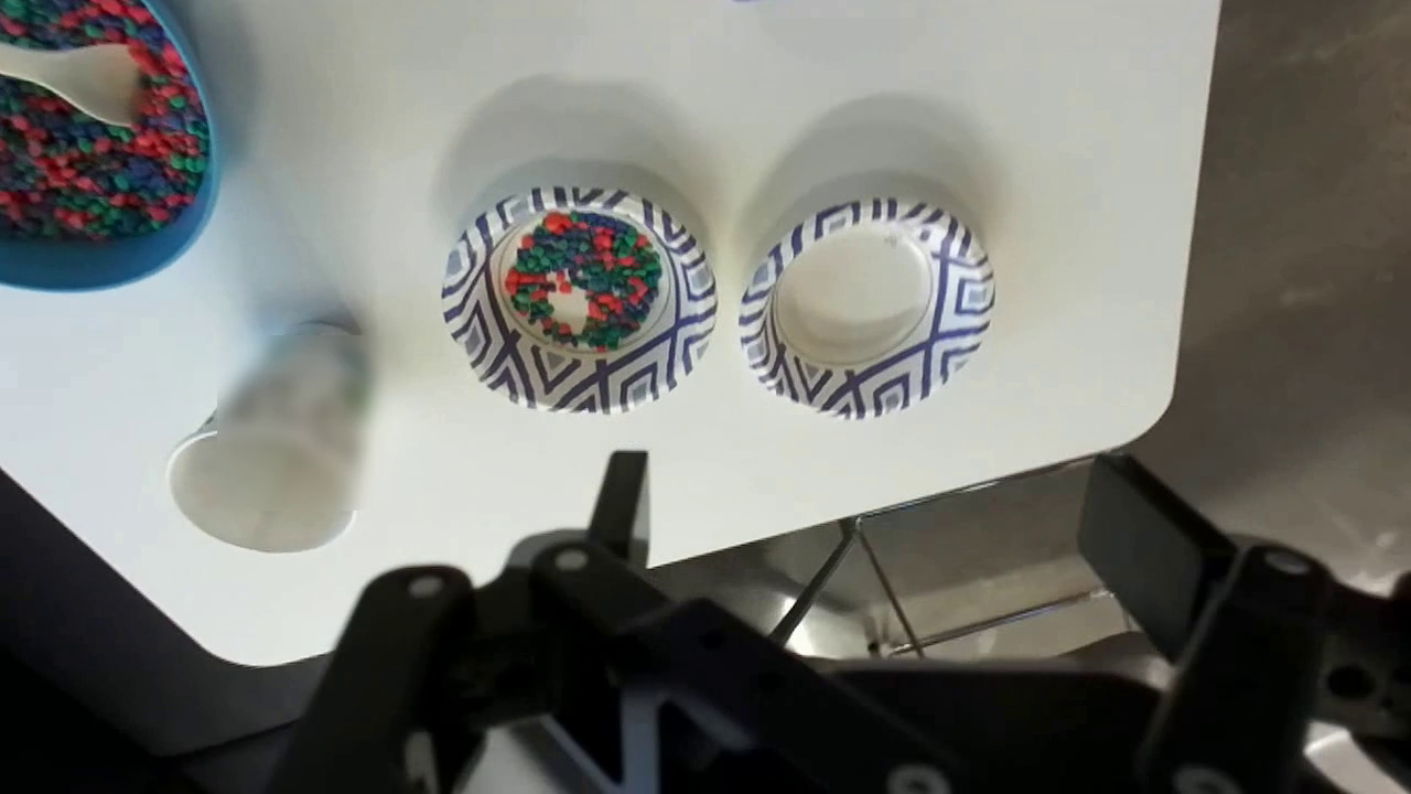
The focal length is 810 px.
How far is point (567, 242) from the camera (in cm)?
45.5
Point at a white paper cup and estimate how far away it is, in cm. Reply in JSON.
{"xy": [261, 470], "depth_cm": 43.7}
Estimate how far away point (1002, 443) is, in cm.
59.4
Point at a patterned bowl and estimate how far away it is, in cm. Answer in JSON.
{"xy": [551, 376], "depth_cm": 49.1}
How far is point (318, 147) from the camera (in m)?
0.41
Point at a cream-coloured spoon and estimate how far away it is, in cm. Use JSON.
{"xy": [90, 75], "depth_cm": 34.0}
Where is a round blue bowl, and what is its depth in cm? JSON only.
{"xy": [81, 266], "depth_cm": 38.8}
